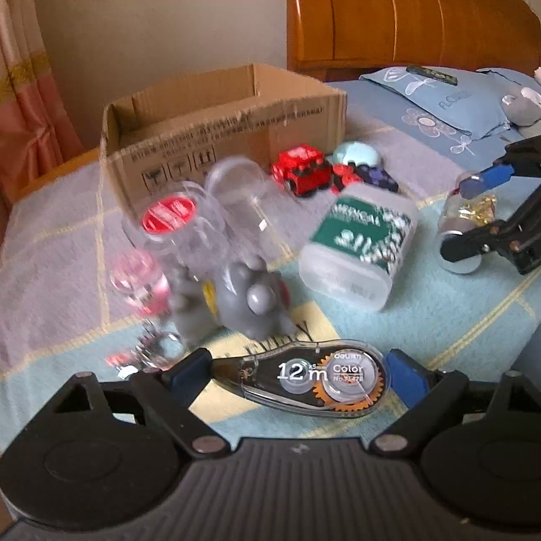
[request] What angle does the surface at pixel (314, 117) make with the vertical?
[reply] 3 degrees
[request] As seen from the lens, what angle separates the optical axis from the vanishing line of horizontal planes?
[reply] 50 degrees
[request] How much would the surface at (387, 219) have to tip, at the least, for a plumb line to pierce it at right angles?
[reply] 4 degrees
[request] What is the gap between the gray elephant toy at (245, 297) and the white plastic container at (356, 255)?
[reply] 0.7 inches
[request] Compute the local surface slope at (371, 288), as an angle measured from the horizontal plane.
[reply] 88 degrees
